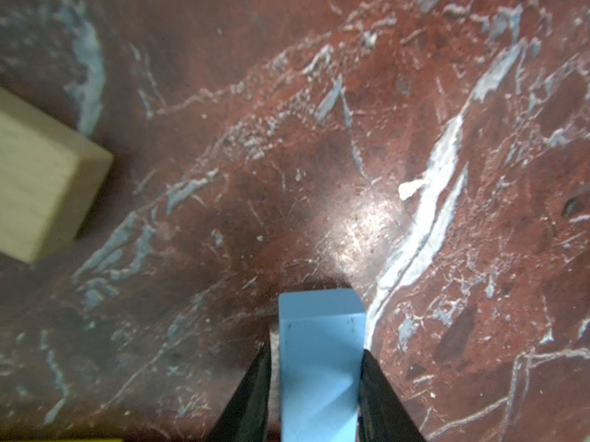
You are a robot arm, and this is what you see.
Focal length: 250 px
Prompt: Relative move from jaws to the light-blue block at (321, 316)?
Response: right: 0.3 cm, up: 2.7 cm, back: 0.5 cm

